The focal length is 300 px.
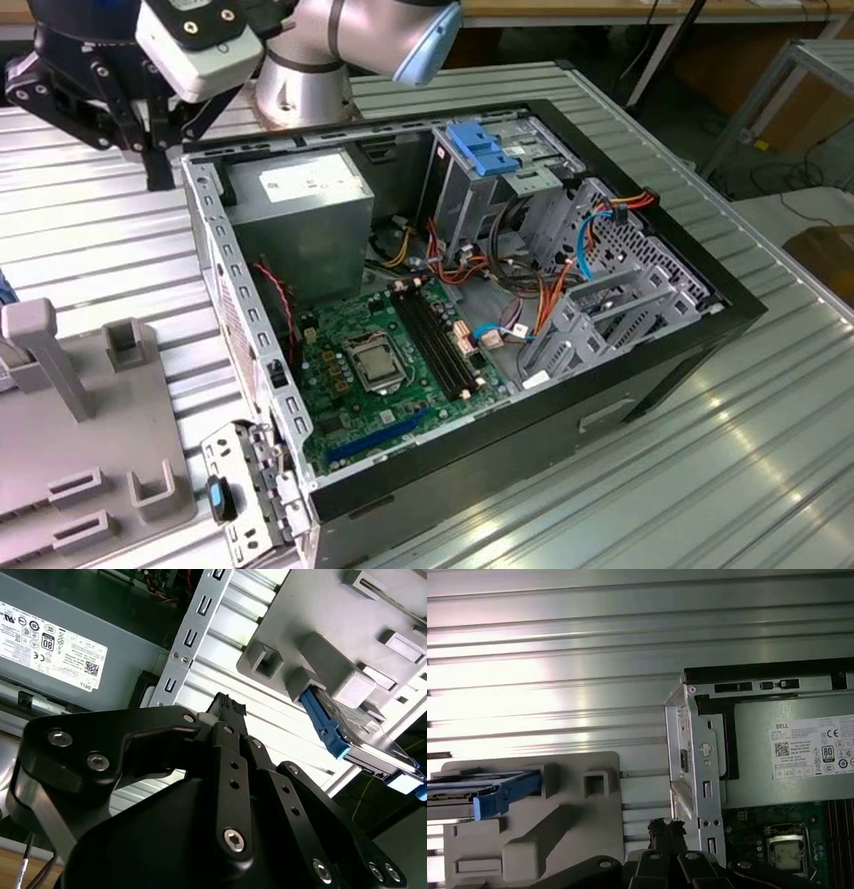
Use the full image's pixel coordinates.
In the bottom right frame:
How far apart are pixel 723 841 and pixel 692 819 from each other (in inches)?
1.01

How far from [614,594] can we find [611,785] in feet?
0.789

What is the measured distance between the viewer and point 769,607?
1.242 ft

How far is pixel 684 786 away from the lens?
316 mm

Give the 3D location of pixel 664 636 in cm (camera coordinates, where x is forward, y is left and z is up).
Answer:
(37.8, -3.1, 11.8)

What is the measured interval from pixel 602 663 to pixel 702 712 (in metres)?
0.208

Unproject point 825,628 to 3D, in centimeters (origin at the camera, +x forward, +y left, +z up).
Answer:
(37.8, -23.9, 12.9)

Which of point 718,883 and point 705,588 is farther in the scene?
point 705,588

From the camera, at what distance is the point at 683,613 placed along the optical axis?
0.379 meters

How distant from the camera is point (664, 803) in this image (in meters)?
0.372

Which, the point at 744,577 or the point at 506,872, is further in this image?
the point at 744,577

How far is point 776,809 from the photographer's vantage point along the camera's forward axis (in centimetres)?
35.7

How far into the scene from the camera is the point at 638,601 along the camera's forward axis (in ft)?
1.245

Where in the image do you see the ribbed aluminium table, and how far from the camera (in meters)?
[630, 613], 0.379 meters

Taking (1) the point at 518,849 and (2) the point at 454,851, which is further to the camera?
(2) the point at 454,851

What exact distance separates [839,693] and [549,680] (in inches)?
12.12

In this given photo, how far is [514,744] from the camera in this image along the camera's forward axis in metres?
0.375

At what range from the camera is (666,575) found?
380 mm
